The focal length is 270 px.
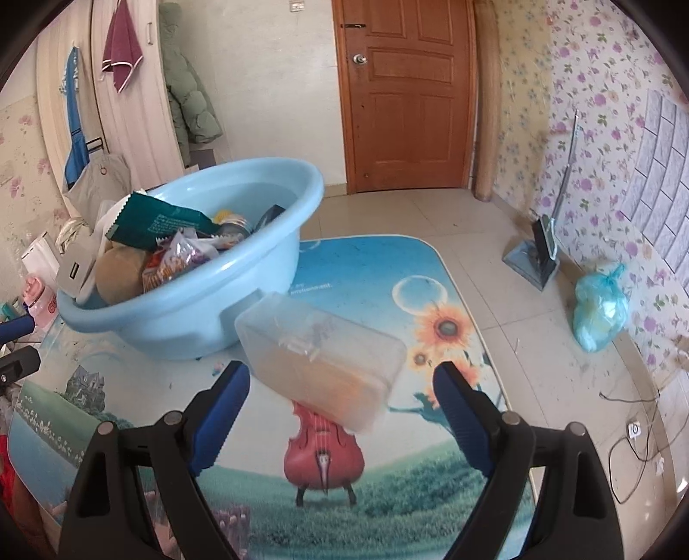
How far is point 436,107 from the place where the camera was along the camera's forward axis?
1.272 meters

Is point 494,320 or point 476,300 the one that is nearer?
point 494,320

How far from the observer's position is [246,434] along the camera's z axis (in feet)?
0.465

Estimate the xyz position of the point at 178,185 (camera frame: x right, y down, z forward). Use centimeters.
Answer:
(-20.0, -12.9, 26.1)

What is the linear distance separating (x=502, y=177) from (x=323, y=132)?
3.785 ft

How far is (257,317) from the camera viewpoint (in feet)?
0.444

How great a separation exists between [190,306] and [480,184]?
183.3cm

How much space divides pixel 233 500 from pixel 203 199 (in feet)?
1.007

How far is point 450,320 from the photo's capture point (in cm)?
19.9

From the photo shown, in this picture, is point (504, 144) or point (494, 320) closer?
point (494, 320)

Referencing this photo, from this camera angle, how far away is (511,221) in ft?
4.430

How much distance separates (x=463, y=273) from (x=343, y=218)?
0.722 metres

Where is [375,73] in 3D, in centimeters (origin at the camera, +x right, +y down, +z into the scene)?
(19.4, -123.3, 111.3)

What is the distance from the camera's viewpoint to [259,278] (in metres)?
0.159

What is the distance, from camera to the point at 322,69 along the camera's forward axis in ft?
3.545

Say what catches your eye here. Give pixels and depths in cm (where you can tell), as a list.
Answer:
- table [435,266]: 25.0 cm
- clear plastic box [321,366]
- basin [194,319]: 13.8 cm

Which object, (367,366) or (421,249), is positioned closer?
(367,366)

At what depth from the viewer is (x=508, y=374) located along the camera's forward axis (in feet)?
2.299
